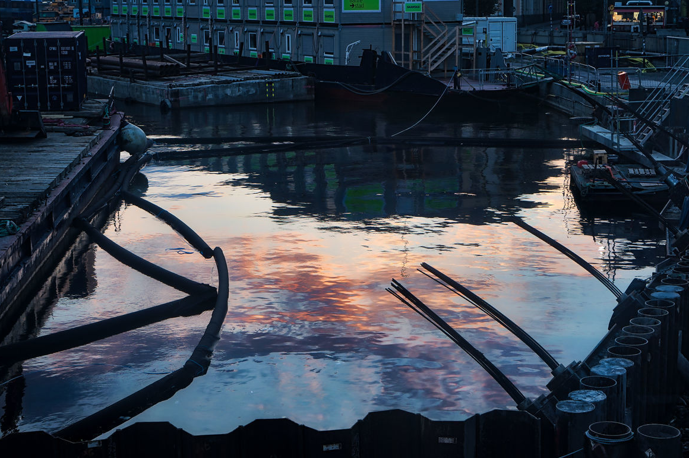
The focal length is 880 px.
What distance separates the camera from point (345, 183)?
28.2 meters

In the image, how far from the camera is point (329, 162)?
105 ft

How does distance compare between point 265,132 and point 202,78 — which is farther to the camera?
point 202,78

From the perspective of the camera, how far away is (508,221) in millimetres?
22518

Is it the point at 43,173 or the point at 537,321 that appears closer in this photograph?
the point at 537,321

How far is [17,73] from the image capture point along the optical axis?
33.2 meters

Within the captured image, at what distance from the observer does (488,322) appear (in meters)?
14.8

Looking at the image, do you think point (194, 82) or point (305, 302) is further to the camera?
point (194, 82)

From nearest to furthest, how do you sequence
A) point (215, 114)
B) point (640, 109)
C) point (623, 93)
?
1. point (640, 109)
2. point (623, 93)
3. point (215, 114)

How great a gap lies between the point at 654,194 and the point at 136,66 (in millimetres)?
42199

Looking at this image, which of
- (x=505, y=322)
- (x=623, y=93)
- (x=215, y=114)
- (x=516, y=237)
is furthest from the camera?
(x=215, y=114)

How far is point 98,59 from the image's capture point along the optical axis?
207 ft

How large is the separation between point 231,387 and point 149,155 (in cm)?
2218

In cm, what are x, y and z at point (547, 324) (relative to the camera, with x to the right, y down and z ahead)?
(341, 160, 1478)

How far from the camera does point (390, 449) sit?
9256 millimetres

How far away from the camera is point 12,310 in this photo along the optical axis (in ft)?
53.6

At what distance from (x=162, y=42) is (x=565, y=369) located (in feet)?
236

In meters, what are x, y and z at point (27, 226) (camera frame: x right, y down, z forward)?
(-6.14, -0.05, 17.15)

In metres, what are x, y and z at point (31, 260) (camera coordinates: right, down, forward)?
(-6.15, 0.62, 17.45)

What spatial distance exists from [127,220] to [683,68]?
20939 millimetres

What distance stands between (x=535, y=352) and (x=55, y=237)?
1177cm

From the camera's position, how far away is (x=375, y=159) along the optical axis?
32.7 metres

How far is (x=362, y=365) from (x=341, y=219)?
10.0 m
